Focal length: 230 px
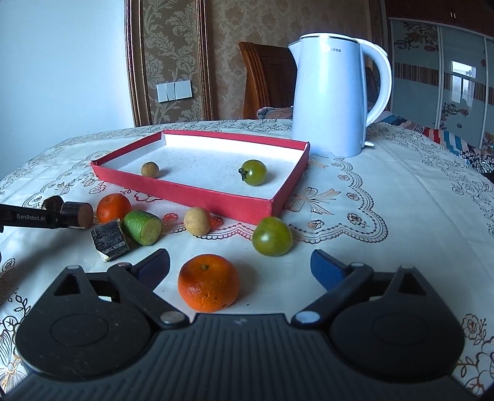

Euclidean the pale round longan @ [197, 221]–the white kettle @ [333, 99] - 32.0cm
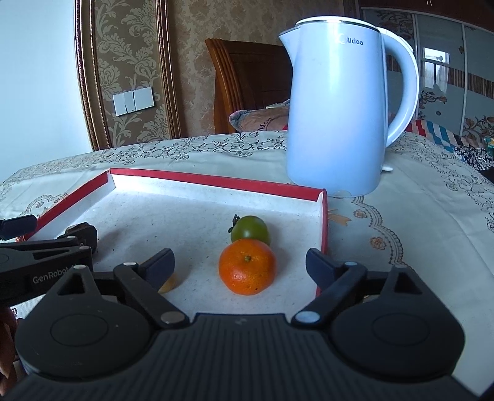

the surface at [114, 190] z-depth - 32.9cm
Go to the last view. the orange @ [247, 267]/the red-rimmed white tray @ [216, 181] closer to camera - the orange
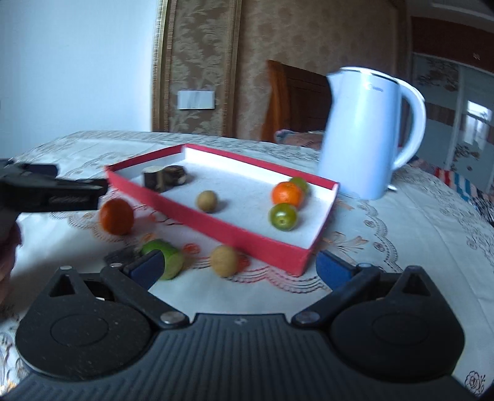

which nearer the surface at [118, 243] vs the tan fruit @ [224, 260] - the tan fruit @ [224, 260]
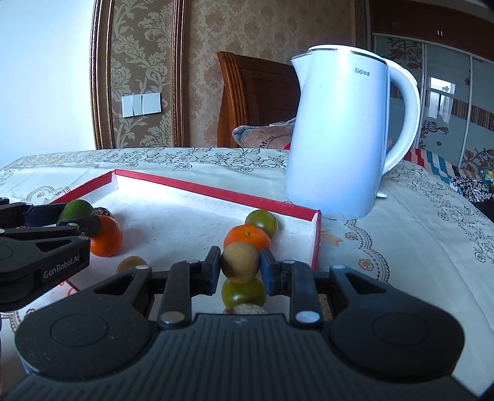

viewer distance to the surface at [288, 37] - 132.6cm
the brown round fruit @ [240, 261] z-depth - 12.8cm
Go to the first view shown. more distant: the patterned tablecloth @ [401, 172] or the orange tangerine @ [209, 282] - the patterned tablecloth
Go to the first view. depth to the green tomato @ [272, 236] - 18.3cm
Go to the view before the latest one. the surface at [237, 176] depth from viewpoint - 40.5cm
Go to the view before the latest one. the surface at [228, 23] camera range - 91.6cm
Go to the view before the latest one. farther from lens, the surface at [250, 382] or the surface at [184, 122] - the surface at [184, 122]
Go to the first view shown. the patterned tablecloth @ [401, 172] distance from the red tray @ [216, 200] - 31.9cm
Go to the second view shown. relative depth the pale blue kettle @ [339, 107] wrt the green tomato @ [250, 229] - 5.8cm
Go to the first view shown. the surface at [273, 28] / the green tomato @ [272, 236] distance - 154.6cm
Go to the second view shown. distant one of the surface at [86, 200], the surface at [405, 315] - the surface at [86, 200]
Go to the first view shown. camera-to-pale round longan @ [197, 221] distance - 21.6cm
